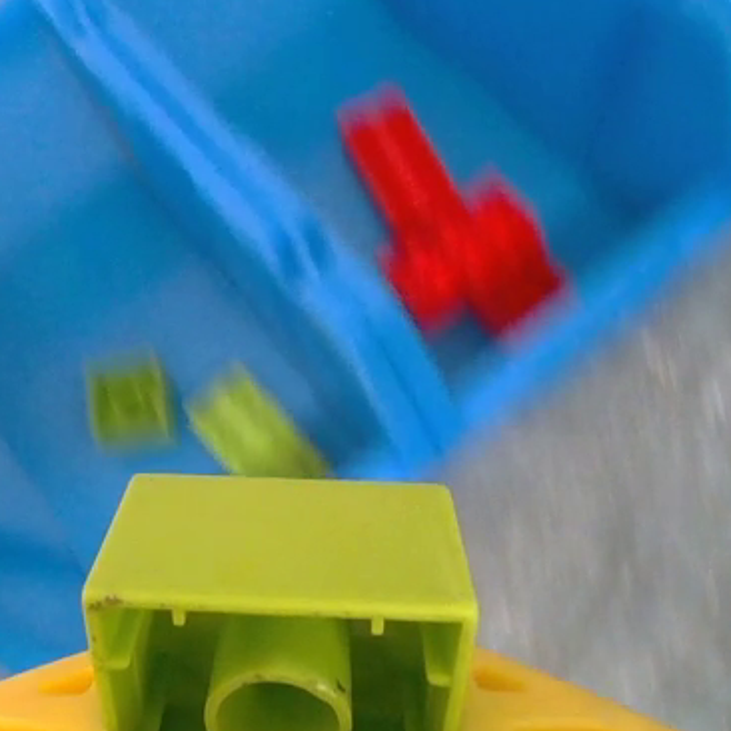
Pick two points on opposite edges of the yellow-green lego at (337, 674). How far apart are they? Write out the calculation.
Actual size ≈ 3.0 cm
Edge pixels: (98, 674), (468, 674)
Size in pixels = 468 − 98 = 370 px
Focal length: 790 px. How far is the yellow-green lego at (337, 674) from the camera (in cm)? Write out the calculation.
Distance from the camera = focal length × actual size / size in pixels = 790 × 3.0 / 370 = 6.4 cm
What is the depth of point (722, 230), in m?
0.280
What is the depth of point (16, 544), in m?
0.290
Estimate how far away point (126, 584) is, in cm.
6.3
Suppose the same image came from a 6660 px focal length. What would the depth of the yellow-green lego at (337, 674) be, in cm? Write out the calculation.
Distance from the camera = focal length × actual size / size in pixels = 6660 × 3.0 / 370 = 54.0 cm
